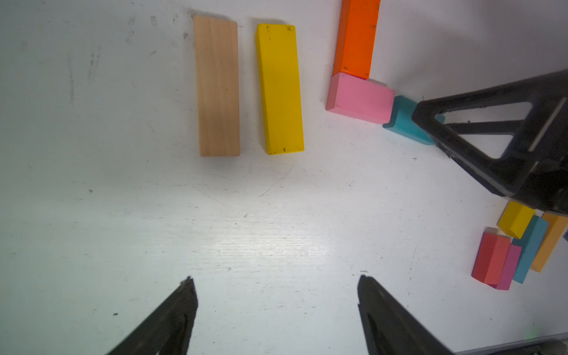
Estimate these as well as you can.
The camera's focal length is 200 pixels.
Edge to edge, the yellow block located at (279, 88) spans 1.2 inches.
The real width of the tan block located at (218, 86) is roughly 1.2 inches.
